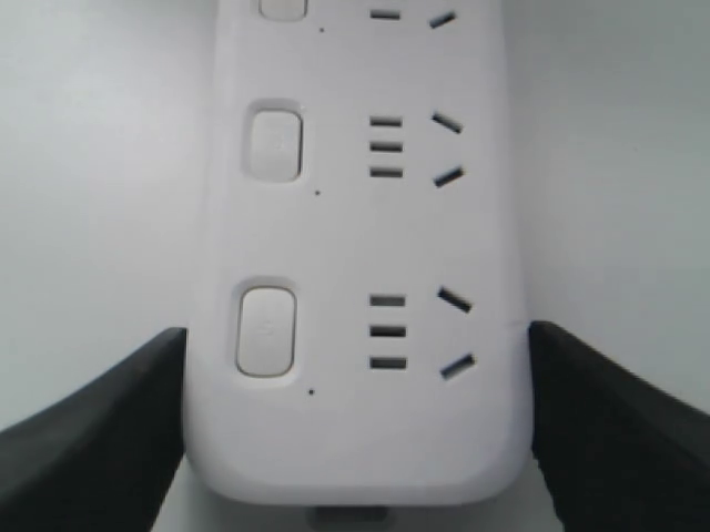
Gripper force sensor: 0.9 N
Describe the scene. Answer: A white power strip with a column of sockets and a column of switches lies on a plain, pale surface. Two dark gripper fingers reach in from the lower left and lower right, on either side of its near end.
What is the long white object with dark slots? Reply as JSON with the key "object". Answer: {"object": "power strip"}
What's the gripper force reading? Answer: 0.9 N
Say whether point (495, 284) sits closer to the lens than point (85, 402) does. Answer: nope
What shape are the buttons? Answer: They are rectangles with rounded corners.
